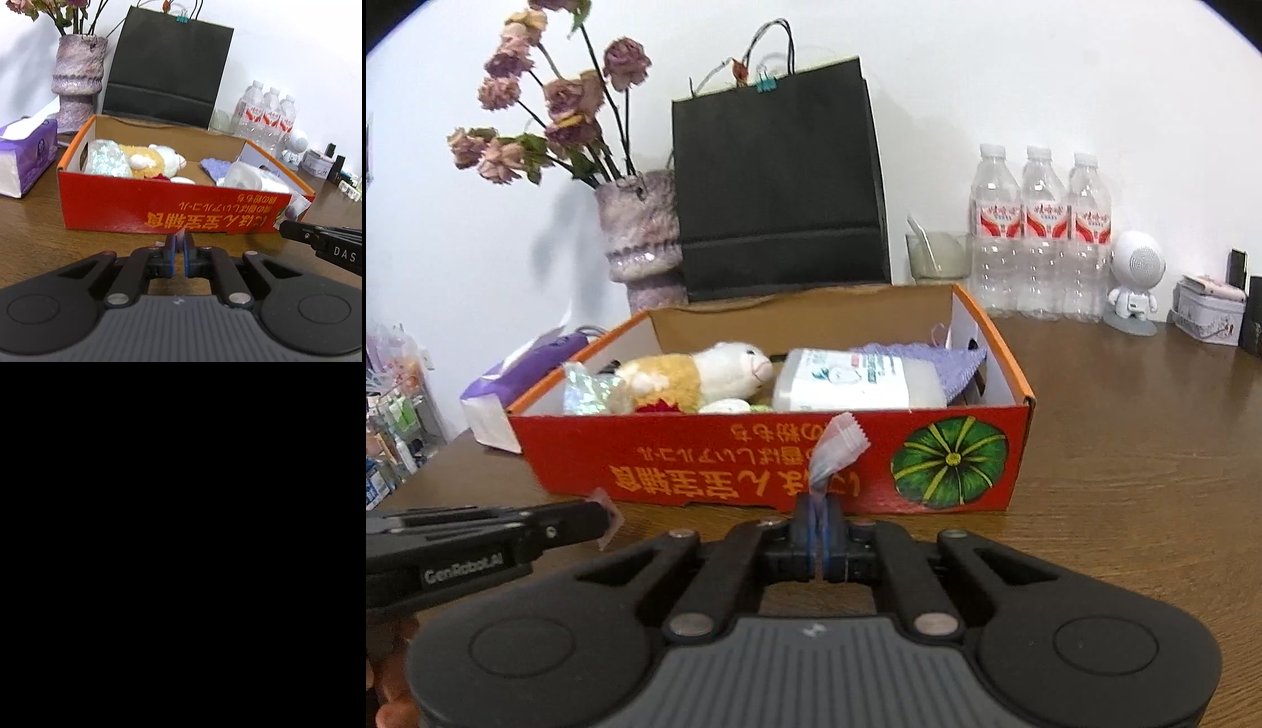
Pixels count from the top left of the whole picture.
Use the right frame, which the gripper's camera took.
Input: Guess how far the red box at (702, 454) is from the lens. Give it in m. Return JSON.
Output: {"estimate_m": 0.215}
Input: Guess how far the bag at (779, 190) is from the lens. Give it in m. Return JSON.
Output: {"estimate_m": 0.431}
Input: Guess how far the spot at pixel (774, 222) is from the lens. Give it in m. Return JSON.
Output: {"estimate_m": 0.450}
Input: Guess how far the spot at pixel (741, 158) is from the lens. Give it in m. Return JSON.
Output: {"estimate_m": 0.424}
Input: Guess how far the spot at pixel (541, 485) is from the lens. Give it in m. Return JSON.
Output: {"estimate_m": 0.277}
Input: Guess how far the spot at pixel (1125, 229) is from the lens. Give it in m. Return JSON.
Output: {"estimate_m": 0.418}
